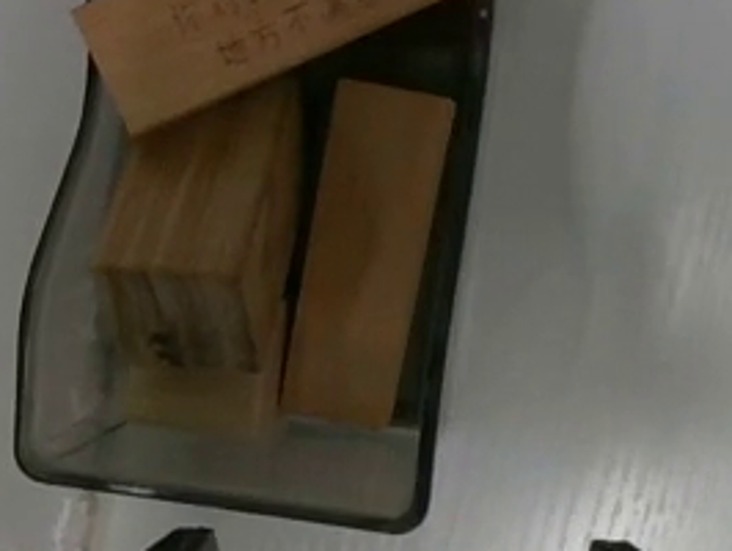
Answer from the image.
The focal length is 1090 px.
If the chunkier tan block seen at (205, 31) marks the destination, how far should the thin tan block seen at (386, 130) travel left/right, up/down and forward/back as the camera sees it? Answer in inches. Left by 1.3 inches, then up by 0.4 inches, then back by 1.2 inches.
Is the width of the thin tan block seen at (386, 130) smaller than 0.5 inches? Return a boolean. False
